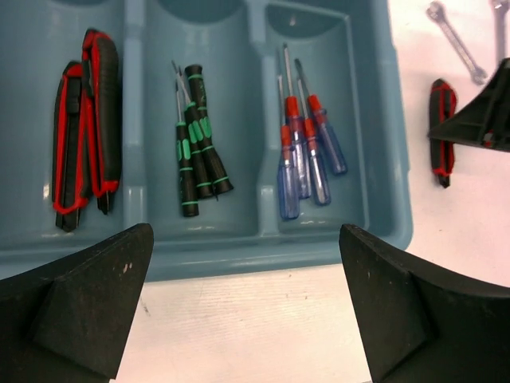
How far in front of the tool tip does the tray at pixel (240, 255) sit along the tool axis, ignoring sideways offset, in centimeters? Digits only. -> 3.7
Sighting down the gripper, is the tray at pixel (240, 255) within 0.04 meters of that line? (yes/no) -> no
